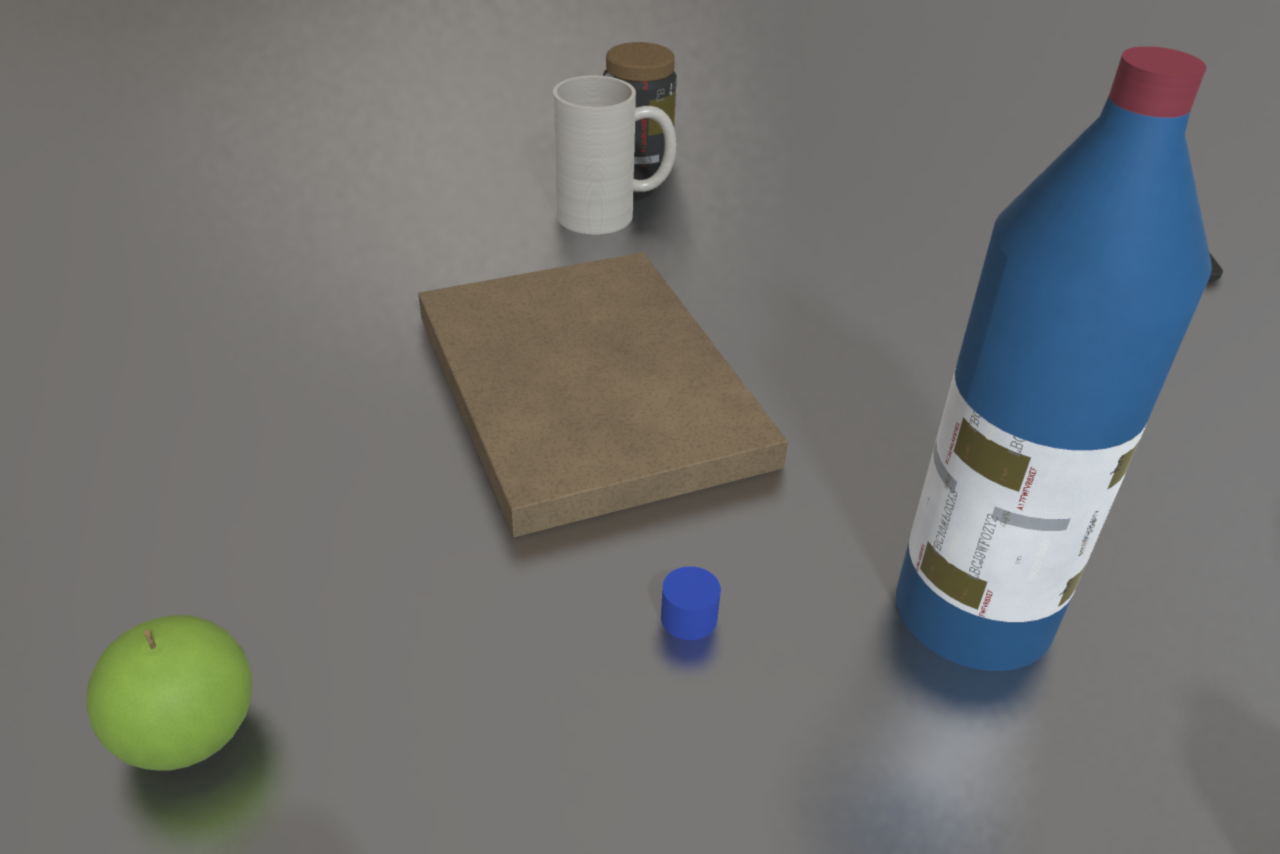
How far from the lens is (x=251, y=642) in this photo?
56.5cm

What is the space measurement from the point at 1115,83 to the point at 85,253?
30.69 inches

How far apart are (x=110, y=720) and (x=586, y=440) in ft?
0.998

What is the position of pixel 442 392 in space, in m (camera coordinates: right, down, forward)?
(-0.137, -0.024, 0.735)

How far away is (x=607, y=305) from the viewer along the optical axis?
78.1cm

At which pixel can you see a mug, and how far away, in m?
[601, 152], 0.862 m

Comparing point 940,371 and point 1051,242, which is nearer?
point 1051,242

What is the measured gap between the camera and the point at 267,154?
1.009m

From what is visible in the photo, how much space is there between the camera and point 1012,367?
456 millimetres

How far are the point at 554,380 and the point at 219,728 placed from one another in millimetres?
312

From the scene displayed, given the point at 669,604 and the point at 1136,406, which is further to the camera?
the point at 669,604

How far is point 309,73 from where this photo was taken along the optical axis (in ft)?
3.814

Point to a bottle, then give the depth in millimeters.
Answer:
(1059, 373), 444 millimeters

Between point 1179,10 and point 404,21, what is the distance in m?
1.009

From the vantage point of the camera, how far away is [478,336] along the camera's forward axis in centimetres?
74.6

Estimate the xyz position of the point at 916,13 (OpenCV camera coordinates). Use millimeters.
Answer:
(356, -533, 1369)

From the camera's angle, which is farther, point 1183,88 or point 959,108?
point 959,108

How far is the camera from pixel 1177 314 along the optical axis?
1.399 ft

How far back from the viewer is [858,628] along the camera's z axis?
1.916ft
